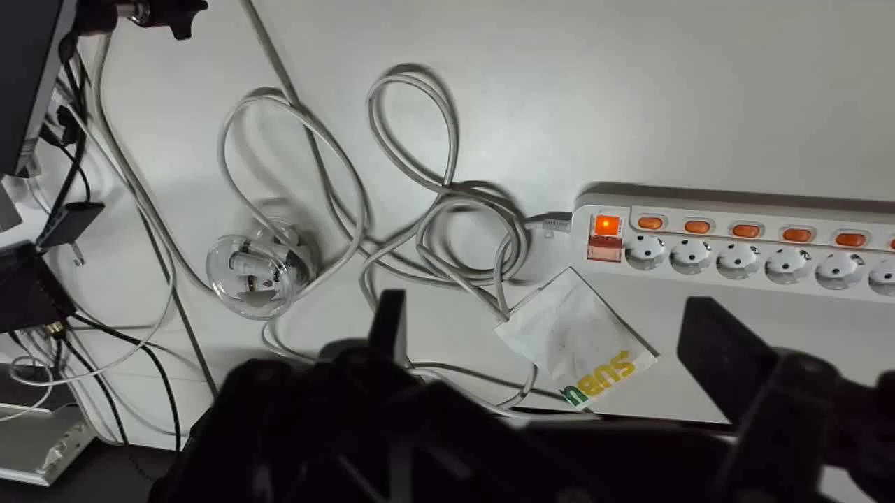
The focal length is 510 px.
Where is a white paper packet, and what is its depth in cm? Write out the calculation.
Location: (573, 334)
Edges: (531, 297), (615, 384)
Apparent span = √((615 - 531)² + (384 - 297)²) = 121 px
Actual span ≈ 14.9 cm
Depth = focal length × actual span / apparent span = 510 × 14.9 / 121 = 62.8 cm
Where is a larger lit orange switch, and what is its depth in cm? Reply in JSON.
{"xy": [606, 223], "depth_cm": 51.4}
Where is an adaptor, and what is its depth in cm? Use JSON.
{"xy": [726, 280], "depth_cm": 50.5}
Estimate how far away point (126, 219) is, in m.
0.732
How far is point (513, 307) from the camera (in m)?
0.628
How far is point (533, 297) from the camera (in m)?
0.611
